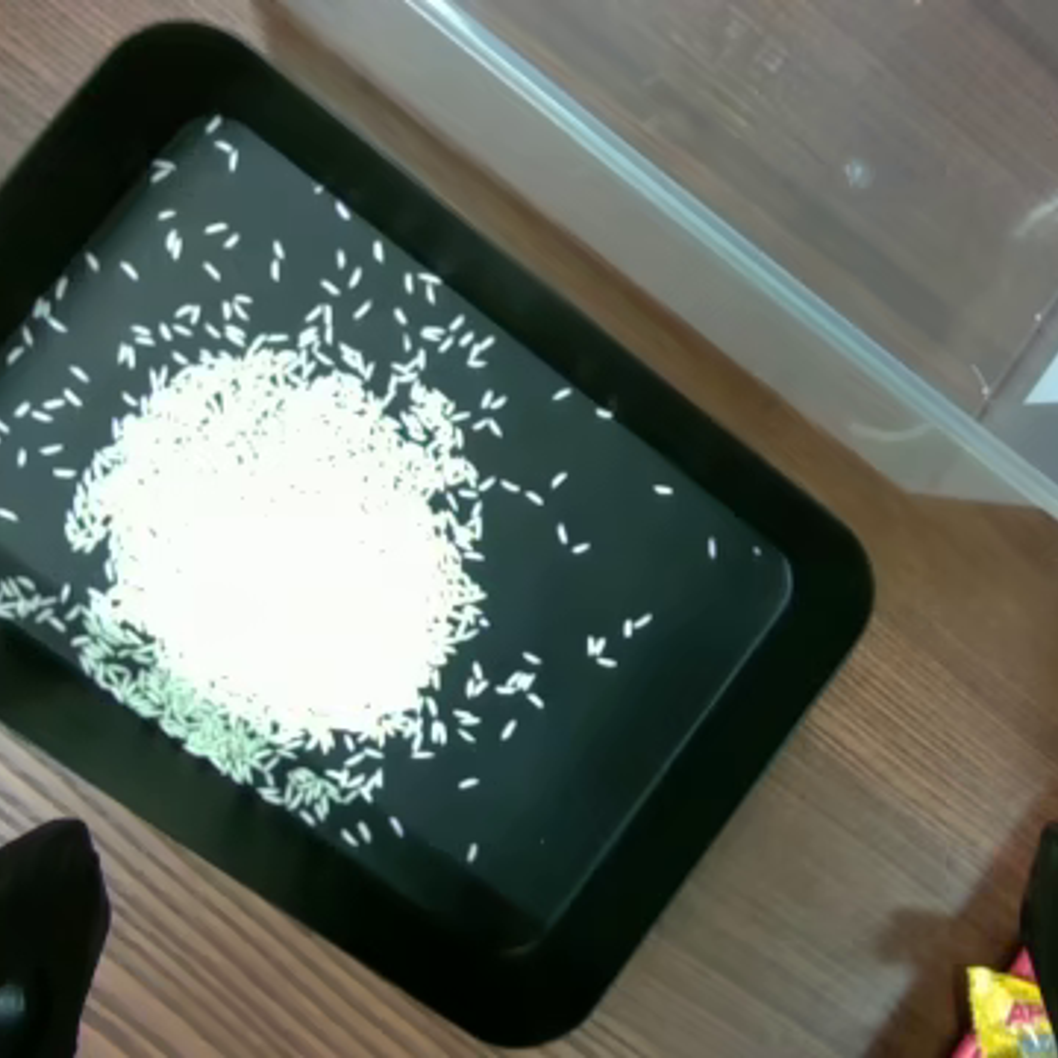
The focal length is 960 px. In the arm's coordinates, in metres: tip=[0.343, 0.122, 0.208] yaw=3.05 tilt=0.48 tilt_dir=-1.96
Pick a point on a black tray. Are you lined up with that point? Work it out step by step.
Black tray: at (501, 938)
Where the gripper would land: (467, 636)
Offset right in the picture: about 0.012 m
Offset up in the picture: about -0.099 m
Picture right, in the arm's axes = (cos(yaw), sin(yaw)) = (cos(3.05), sin(3.05)) = (-0.996, 0.091)
Picture up, in the arm's axes = (-sin(yaw), cos(yaw)) = (-0.091, -0.996)
Move = offset right * picture right + offset up * picture up = 0.012 * (-0.996, 0.091) + (-0.099) * (-0.091, -0.996) = (-0.003, 0.100) m
Target = tip + move = (0.343, 0.122) + (-0.003, 0.100) = (0.340, 0.222) m
Distance to move = sqrt((-0.003)^2 + 0.100^2) = 0.100 m
Lined up (within 0.02 m)? 0.100 >= 0.02, so no
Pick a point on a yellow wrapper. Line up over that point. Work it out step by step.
Yellow wrapper: at (1003, 997)
Where the gripper would land: (467, 636)
Offset right in the picture: about 0.187 m
Offset up in the picture: about -0.127 m
Picture right, in the arm's axes = (cos(yaw), sin(yaw)) = (cos(3.05), sin(3.05)) = (-0.996, 0.091)
Picture up, in the arm's axes = (-sin(yaw), cos(yaw)) = (-0.091, -0.996)
Move = offset right * picture right + offset up * picture up = 0.187 * (-0.996, 0.091) + (-0.127) * (-0.091, -0.996) = (-0.175, 0.144) m
Target = tip + move = (0.343, 0.122) + (-0.175, 0.144) = (0.168, 0.266) m
Distance to move = sqrt((-0.175)^2 + 0.144^2) = 0.227 m
Lined up already (within 0.02 m)? 0.227 >= 0.02, so no
